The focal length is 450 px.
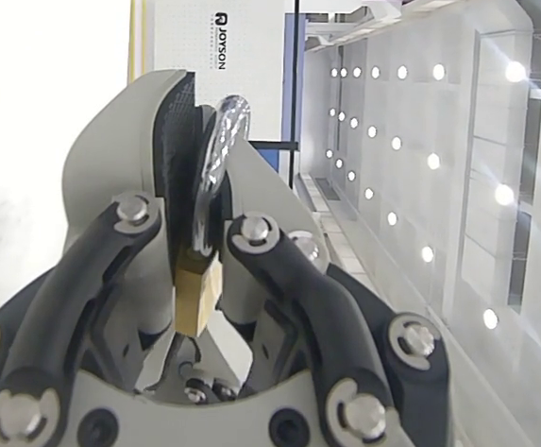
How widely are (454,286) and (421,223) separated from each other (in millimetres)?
1042

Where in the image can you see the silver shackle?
(222, 149)

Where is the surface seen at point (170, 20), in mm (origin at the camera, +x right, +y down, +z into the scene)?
(-680, -1393, 2895)

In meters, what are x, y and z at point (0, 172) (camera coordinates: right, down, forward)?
(-0.202, -0.034, 0.314)

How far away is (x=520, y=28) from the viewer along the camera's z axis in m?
5.199

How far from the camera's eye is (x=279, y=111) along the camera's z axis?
10.239ft

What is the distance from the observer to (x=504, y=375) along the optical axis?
6.230m

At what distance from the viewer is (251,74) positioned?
9.913 feet

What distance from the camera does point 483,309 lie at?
21.013 feet

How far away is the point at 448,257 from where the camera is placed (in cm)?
678.2

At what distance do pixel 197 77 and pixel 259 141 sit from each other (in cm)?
62.8

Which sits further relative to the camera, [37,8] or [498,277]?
[498,277]

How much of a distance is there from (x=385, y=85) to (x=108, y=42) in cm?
780.2

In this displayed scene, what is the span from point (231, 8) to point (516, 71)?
13.126 feet

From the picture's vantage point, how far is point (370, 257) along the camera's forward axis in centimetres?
875.9

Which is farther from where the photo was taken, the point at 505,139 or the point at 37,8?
the point at 505,139

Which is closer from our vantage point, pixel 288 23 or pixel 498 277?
pixel 288 23

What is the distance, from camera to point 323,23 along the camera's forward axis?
25.103ft
